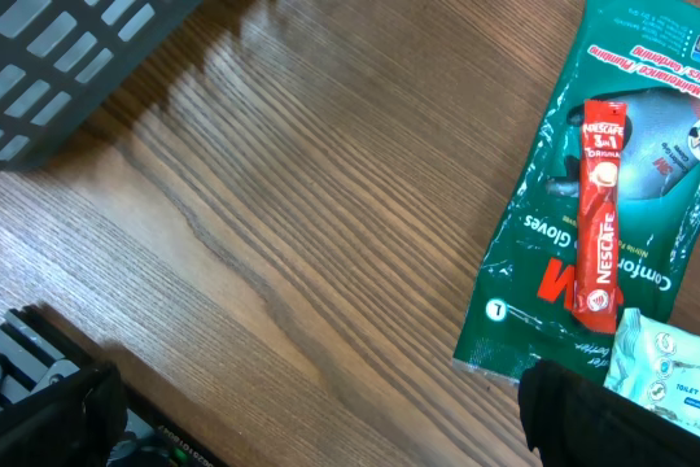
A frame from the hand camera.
Which is closer to the hand's fingertips, the packet located at (x=655, y=59) or the red coffee stick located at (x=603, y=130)?
=> The red coffee stick.
